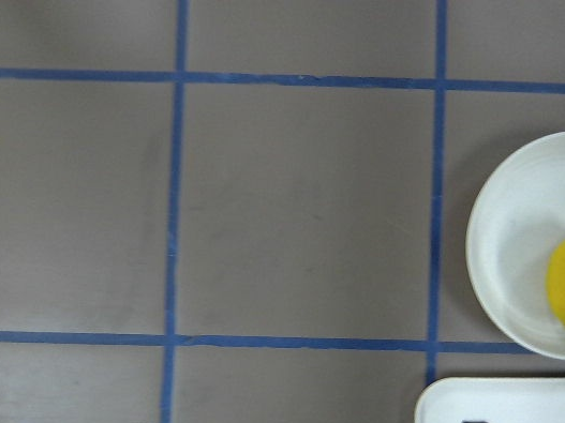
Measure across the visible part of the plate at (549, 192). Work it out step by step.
True size ≈ 18.2 cm
Edge pixels: (537, 139), (537, 352)
Size in pixels = 352 - 139 = 213 px
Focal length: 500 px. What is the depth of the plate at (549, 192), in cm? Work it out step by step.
Distance from the camera = focal length * true size / size in pixels = 500 * 18.2 / 213 = 42.7 cm
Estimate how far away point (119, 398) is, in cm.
44.9
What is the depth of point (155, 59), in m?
0.445
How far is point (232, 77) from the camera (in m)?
0.445
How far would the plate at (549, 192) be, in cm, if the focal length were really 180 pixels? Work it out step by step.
Distance from the camera = focal length * true size / size in pixels = 180 * 18.2 / 213 = 15.4 cm
